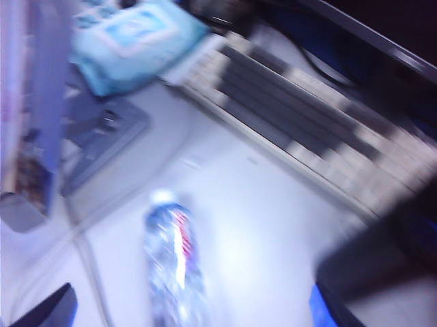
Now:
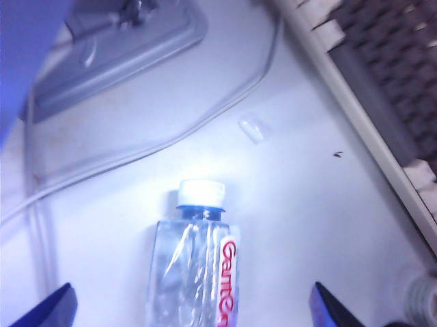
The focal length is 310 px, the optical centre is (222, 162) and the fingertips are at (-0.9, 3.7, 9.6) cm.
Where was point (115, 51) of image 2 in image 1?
[103, 147]
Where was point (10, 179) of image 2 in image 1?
[62, 227]
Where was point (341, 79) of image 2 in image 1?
[233, 118]
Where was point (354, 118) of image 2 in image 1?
[251, 136]
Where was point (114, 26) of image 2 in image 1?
[100, 135]
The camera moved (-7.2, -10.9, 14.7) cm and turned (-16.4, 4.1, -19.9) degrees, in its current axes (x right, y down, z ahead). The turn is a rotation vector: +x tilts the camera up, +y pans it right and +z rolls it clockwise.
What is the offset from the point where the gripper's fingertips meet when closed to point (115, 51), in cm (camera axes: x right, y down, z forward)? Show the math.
Match in image 1: (103, 147)
Lens distortion: small
Corrected for the turn = (103, 147) rotated by (16.4, -4.1, 19.9) degrees = (97, 4)
Parallax in y = 4 - 51 = -47 px
Pixels from centre = 4 - 162 = -158 px
Depth = (focal length * move down - pixels from centre * move ahead) / parallax = (310 * (-10.9) - (-158) * 14.7) / (-47) = (-3379 - (-2322.6)) / (-47) = -1056.4 / (-47) = 22.5 cm
Right of the camera = (x - centre x) * depth / focal length = (115 - 222) * 22.5 / 310 = -7.8 cm
Down from the camera = (y - centre y) * depth / focal length = (51 - 162) * 22.5 / 310 = -8.1 cm
Offset = (right, down, depth) - fingertips = (-7.8, -8.1, 22.5) - (-0.9, 3.7, 9.6) = (-6.9, -11.8, 12.9) cm
Would the fingertips close on that exact spot? no
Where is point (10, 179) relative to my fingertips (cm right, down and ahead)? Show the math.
Match in image 1: (62, 227)
Lens distortion: small
Corrected for the turn = (62, 227) rotated by (16.4, -4.1, 19.9) degrees = (34, 75)
Parallax in y = 75 - 179 = -104 px
Pixels from centre = 75 - 162 = -87 px
Depth = (focal length * move down - pixels from centre * move ahead) / parallax = (310 * (-10.9) - (-87) * 14.7) / (-104) = (-3379 - (-1278.9)) / (-104) = -2100.1 / (-104) = 20.2 cm
Right of the camera = (x - centre x) * depth / focal length = (10 - 222) * 20.2 / 310 = -13.8 cm
Down from the camera = (y - centre y) * depth / focal length = (179 - 162) * 20.2 / 310 = 1.1 cm
Offset = (right, down, depth) - fingertips = (-13.8, 1.1, 20.2) - (-0.9, 3.7, 9.6) = (-12.9, -2.6, 10.6) cm
Would the fingertips close on that exact spot? no
